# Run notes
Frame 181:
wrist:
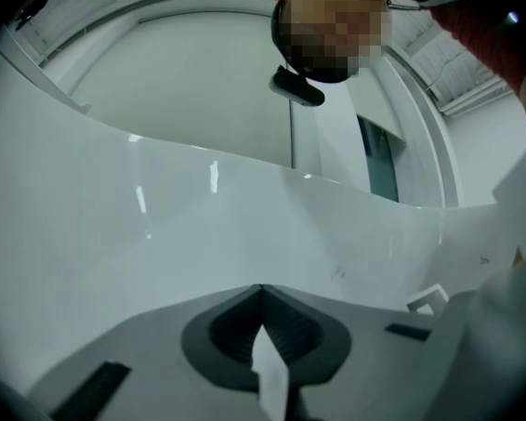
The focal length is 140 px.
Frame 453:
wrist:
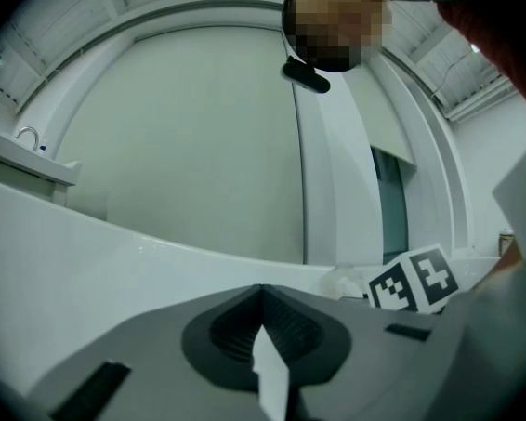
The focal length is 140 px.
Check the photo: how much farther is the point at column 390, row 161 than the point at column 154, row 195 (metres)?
0.588 meters
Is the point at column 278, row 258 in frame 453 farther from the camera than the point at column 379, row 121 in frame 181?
no
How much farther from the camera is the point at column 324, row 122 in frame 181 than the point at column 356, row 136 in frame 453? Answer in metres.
0.167 meters
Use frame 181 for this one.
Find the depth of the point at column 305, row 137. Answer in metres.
0.572 meters
